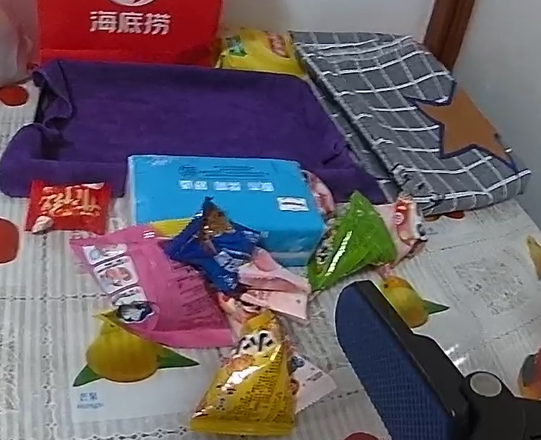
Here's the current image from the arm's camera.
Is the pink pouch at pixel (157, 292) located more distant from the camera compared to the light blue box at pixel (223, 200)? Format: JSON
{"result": false}
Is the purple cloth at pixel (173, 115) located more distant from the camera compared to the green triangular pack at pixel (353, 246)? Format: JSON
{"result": true}
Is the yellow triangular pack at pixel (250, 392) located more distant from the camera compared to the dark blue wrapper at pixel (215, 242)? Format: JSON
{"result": false}
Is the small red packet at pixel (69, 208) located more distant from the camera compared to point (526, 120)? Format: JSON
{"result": false}
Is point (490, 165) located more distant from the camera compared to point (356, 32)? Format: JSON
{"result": false}
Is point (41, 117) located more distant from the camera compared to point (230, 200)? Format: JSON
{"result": true}
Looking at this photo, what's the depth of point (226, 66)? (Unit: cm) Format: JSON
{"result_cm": 59.9}
